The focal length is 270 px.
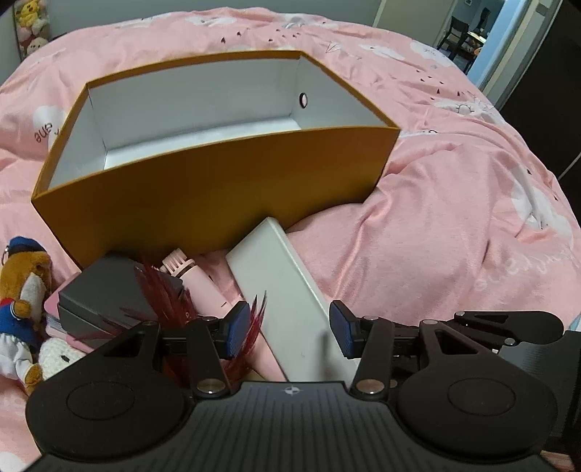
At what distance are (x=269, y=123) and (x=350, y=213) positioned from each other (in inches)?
9.02

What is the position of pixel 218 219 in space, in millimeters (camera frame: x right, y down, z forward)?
(-60, -19, 220)

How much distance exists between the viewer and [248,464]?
1.46 inches

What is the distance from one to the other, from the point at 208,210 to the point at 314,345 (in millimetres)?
133

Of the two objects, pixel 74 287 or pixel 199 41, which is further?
pixel 199 41

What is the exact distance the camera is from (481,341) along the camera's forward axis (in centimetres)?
12.6

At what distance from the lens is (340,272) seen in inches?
8.82

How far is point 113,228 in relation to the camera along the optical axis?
17.7 centimetres

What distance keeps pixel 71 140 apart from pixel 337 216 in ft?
0.902

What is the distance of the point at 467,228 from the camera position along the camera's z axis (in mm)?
215

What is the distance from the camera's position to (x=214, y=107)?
1.114 feet

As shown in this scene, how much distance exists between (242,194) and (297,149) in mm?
55

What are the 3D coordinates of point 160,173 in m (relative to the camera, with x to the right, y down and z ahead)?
(-0.086, -0.046, 0.161)

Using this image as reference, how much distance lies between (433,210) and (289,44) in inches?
18.00

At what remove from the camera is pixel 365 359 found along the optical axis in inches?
2.87

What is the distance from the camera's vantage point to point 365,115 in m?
0.245

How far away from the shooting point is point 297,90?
14.00 inches

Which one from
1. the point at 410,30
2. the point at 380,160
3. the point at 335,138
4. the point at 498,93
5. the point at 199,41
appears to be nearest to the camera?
the point at 335,138

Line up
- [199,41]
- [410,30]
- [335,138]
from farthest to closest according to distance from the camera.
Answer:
[410,30]
[199,41]
[335,138]

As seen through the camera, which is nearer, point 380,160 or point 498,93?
point 380,160

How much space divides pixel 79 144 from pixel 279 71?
27.8cm

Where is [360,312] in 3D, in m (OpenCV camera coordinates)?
(0.056, 0.057, 0.210)

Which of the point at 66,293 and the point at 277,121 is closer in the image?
the point at 66,293
